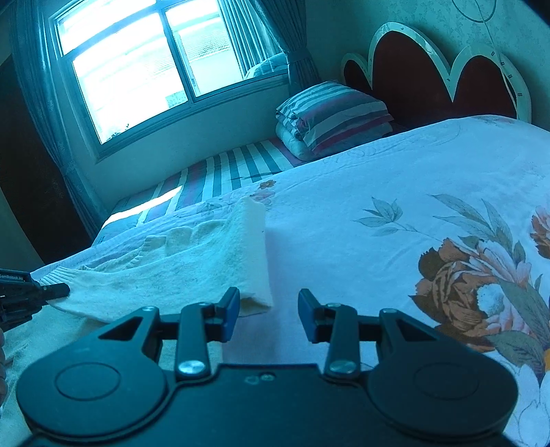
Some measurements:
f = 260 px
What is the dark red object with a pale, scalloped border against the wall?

A headboard

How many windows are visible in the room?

There is one window visible.

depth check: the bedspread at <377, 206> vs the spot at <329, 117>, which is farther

The spot at <329, 117>.

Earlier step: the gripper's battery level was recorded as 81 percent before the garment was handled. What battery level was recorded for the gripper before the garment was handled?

The recorded battery level was 81 percent.

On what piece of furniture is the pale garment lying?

On the bed

